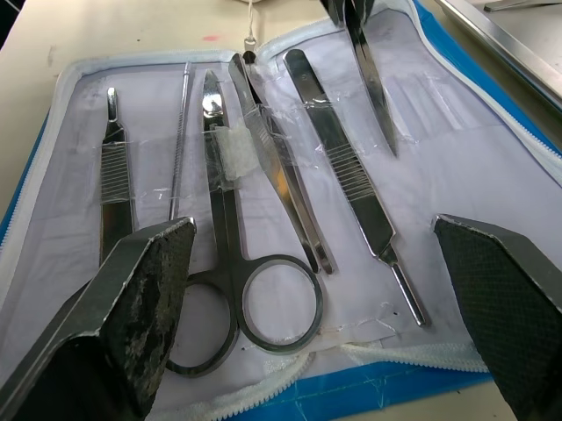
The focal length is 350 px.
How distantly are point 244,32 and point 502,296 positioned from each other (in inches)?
7.14

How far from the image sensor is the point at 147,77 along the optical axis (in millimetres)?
160

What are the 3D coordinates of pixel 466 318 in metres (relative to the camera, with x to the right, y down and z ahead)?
(0.043, 0.026, 0.080)

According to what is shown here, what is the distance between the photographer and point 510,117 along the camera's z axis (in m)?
0.122

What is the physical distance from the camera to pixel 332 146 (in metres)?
0.123

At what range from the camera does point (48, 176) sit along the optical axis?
11.9 cm

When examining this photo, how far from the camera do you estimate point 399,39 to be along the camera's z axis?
0.159 meters

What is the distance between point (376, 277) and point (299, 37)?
12.4cm

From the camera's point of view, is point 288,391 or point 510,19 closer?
point 288,391

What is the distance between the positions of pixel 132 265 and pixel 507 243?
75 millimetres

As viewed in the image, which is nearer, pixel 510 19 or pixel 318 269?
pixel 318 269

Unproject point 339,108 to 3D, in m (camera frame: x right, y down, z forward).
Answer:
(0.023, -0.039, 0.136)

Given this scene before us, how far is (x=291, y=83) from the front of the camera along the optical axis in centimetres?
14.7

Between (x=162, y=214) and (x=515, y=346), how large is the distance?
0.328 feet

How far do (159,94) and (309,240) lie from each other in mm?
98

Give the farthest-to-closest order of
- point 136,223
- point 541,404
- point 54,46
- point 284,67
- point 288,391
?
point 54,46, point 284,67, point 136,223, point 288,391, point 541,404

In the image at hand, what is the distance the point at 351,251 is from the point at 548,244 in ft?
0.185

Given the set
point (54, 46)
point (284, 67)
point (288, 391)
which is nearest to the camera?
point (288, 391)

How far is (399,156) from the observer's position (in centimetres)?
12.0

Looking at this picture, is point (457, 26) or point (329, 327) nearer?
point (329, 327)

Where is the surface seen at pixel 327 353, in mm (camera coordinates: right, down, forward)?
(11, 38, 88)

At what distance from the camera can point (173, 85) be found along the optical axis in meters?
0.154

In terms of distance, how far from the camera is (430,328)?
8.9 cm
